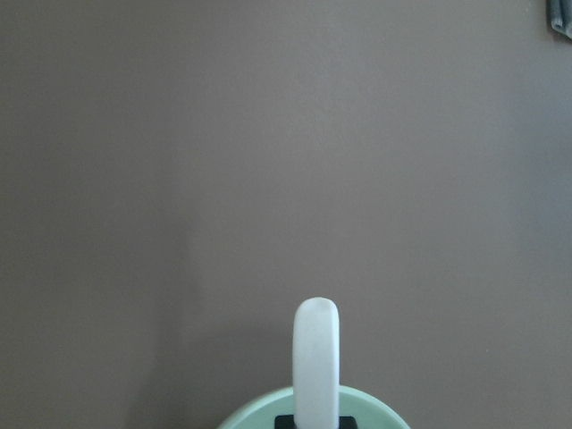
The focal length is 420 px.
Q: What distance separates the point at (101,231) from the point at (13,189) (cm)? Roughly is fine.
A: 5 centimetres
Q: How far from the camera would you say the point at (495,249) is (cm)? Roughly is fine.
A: 32 centimetres
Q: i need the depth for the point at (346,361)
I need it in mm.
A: 271 millimetres
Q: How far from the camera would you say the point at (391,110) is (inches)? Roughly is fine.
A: 13 inches
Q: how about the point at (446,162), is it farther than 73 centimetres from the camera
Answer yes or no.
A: no
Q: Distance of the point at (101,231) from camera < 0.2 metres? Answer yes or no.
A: no
